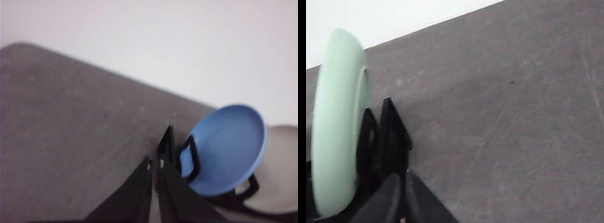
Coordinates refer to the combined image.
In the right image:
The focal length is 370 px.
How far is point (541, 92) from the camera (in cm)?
46.6
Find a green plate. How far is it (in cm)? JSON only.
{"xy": [337, 123], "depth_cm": 30.8}
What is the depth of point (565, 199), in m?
0.335
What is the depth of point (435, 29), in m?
0.737
